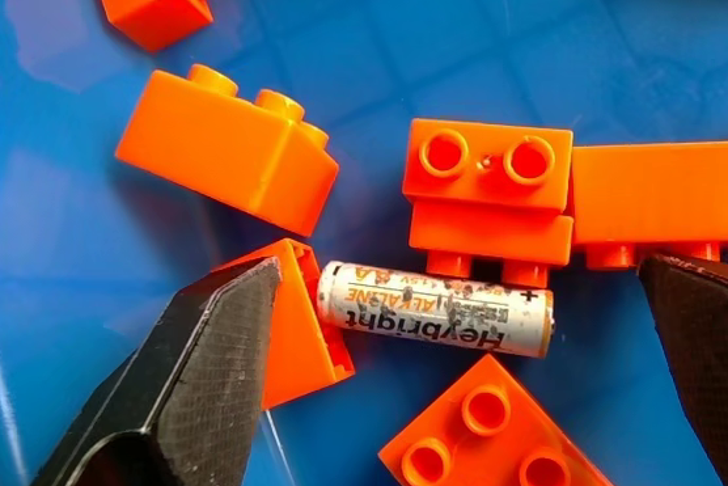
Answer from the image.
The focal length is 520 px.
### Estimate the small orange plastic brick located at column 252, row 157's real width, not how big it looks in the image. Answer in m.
0.018 m.

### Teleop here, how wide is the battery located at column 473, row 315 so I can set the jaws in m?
0.012 m.

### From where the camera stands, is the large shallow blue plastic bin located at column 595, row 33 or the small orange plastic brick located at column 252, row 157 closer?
The small orange plastic brick.

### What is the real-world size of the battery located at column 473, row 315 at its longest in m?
0.044 m.

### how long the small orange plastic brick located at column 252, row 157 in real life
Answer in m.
0.039 m.

